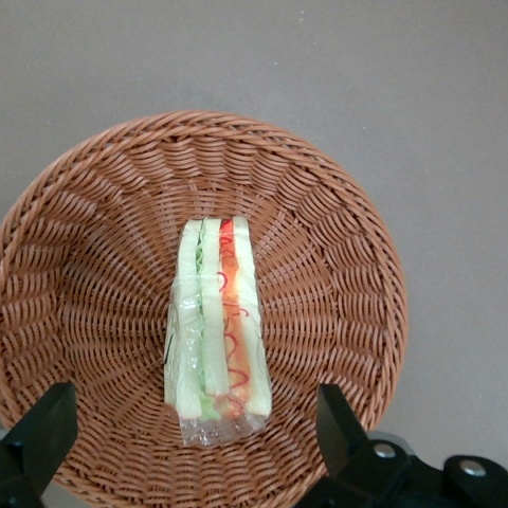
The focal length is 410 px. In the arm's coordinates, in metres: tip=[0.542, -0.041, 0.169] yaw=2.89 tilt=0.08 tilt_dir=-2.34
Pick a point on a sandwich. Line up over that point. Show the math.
Sandwich: pixel (215, 328)
Spot straight below the gripper: (203, 340)
Offset right in the picture ≈ 0.007 m
Offset up in the picture ≈ 0.006 m
Picture right, in the arm's axes = (cos(yaw), sin(yaw)) = (cos(2.89), sin(2.89)) = (-0.969, 0.249)
Picture up, in the arm's axes = (-sin(yaw), cos(yaw)) = (-0.249, -0.969)
Move = offset right * picture right + offset up * picture up = 0.007 * (-0.969, 0.249) + 0.006 * (-0.249, -0.969) = (-0.008, -0.004) m
Goal = tip + move = (0.542, -0.041) + (-0.008, -0.004) = (0.534, -0.045) m
Length of the move = sqrt((-0.008)^2 + (-0.004)^2) = 0.009 m
Already lined up (within 0.02 m)? 0.009 < 0.02, so yes
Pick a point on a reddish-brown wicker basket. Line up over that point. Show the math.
Reddish-brown wicker basket: pixel (79, 265)
Spot straight below the gripper: (203, 340)
Offset right in the picture ≈ -0.096 m
Offset up in the picture ≈ 0.034 m
Picture right, in the arm's axes = (cos(yaw), sin(yaw)) = (cos(2.89), sin(2.89)) = (-0.969, 0.249)
Picture up, in the arm's axes = (-sin(yaw), cos(yaw)) = (-0.249, -0.969)
Move = offset right * picture right + offset up * picture up = -0.096 * (-0.969, 0.249) + 0.034 * (-0.249, -0.969) = (0.085, -0.057) m
Goal = tip + move = (0.542, -0.041) + (0.085, -0.057) = (0.627, -0.098) m
Length of the move = sqrt(0.085^2 + (-0.057)^2) = 0.102 m
Already lined up (within 0.02 m)? 0.102 >= 0.02, so no
